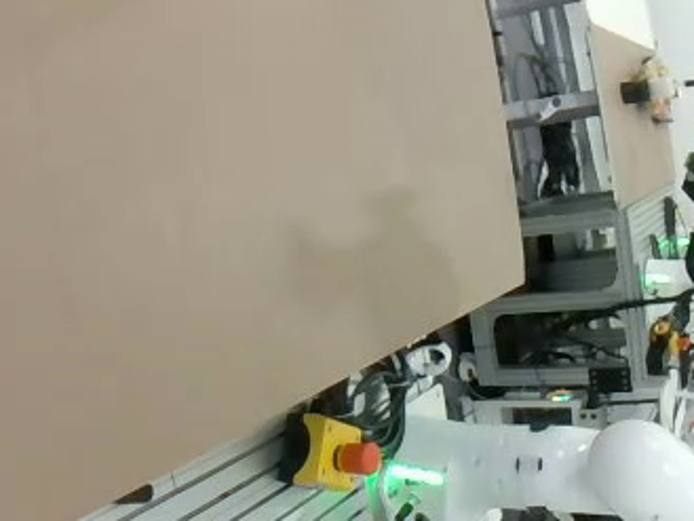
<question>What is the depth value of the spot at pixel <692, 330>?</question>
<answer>Roughly 306.3 cm</answer>
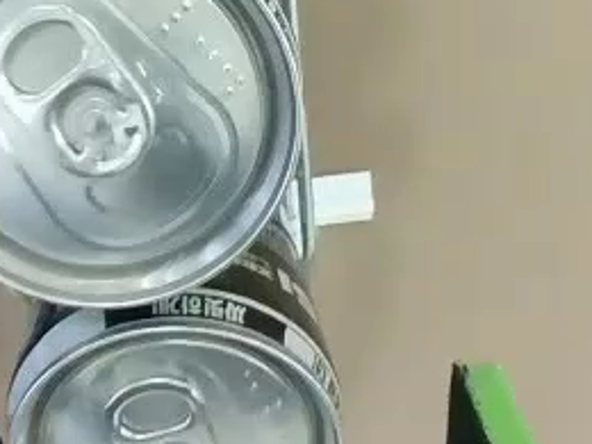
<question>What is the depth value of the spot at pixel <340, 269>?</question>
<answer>Roughly 28.6 cm</answer>
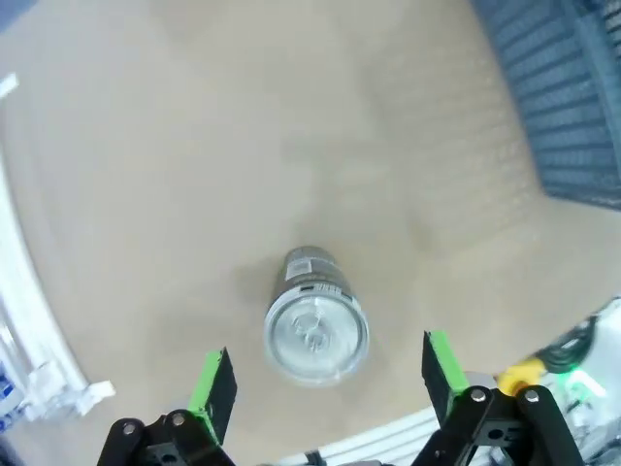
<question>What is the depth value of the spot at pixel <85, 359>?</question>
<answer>Roughly 31.0 cm</answer>
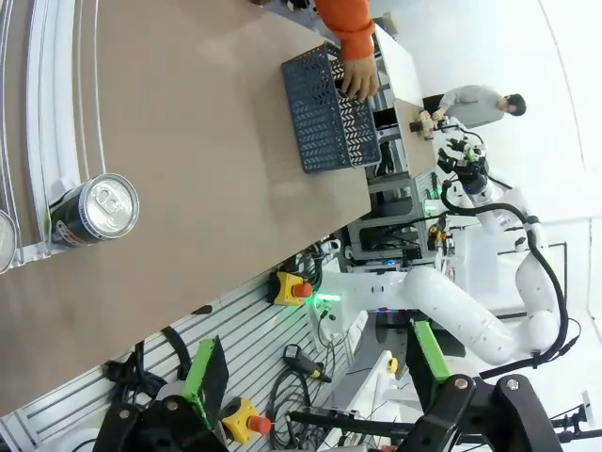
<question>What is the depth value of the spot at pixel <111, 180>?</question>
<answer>Roughly 25.5 cm</answer>
